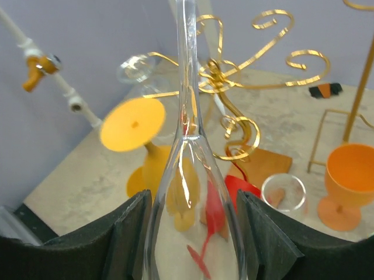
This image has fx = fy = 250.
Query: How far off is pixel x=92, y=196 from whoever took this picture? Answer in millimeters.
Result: 666 millimeters, roughly.
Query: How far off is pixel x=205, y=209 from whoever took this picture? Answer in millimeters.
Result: 112 millimeters, roughly.
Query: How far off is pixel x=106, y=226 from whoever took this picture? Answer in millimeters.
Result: 86 millimeters, roughly.
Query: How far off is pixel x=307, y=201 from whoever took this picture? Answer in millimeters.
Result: 497 millimeters, roughly.
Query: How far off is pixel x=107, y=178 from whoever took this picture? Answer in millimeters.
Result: 690 millimeters, roughly.
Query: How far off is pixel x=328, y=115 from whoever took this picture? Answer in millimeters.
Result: 609 millimeters, roughly.
